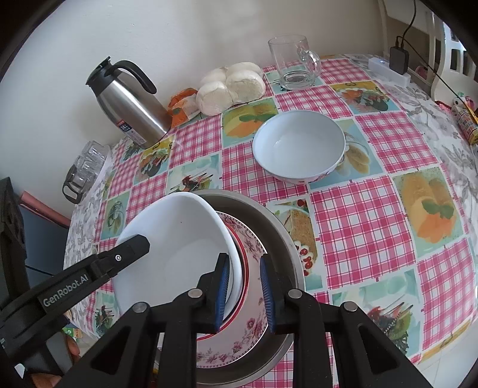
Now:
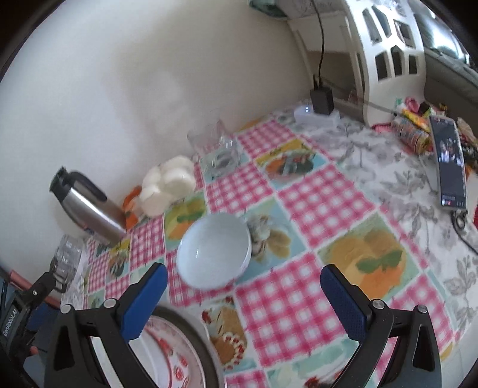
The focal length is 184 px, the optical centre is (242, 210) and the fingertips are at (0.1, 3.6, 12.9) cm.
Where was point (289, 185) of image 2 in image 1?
[366, 114]
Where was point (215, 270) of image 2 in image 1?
[297, 163]
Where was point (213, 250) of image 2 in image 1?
[296, 143]
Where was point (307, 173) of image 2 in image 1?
[382, 111]
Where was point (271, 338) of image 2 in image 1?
[344, 254]
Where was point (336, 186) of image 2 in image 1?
[408, 131]
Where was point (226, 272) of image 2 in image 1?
[310, 169]
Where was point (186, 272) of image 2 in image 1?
[262, 158]
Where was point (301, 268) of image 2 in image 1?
[378, 188]
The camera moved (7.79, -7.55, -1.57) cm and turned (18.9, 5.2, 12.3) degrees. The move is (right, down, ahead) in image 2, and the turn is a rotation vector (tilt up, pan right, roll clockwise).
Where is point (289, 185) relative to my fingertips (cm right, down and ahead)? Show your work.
Same point in image 1: (366, 114)
Lens distortion: too large to triangulate
Depth ≈ 31.2 cm
Right of the camera ≈ 8.2 cm
Down from the camera ≈ -4.3 cm
From the fingertips = (right, down, depth) - fingertips = (8.2, -4.3, 31.2) - (0.1, 3.6, 12.9) = (8.1, -7.9, 18.3) cm
Would closing now pinch that exact spot? no
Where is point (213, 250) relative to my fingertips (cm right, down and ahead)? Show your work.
Same point in image 1: (296, 143)
Lens distortion: small
Without the rotation = (296, 143) rotated by (-18.9, -5.2, -12.3) degrees = (267, 199)
Disparity in x = 267 - 213 = 54 px
Pixels from centre = 267 - 242 = 25 px
Depth = (focal length * move right - pixels from centre * move ahead) / disparity = (184 * 7.79 - 25 * (-1.57)) / 54 = (1433.36 - (-39.25)) / 54 = 1472.61 / 54 = 27.3 cm
Right of the camera = (x - centre x) * depth / focal length = (213 - 242) * 27.3 / 184 = -4.3 cm
Down from the camera = (y - centre y) * depth / focal length = (250 - 210) * 27.3 / 184 = 5.9 cm
From the fingertips = (right, down, depth) - fingertips = (-4.3, 5.9, 27.3) - (0.1, 3.6, 12.9) = (-4.4, 2.3, 14.4) cm
Would closing now pinch that exact spot? no
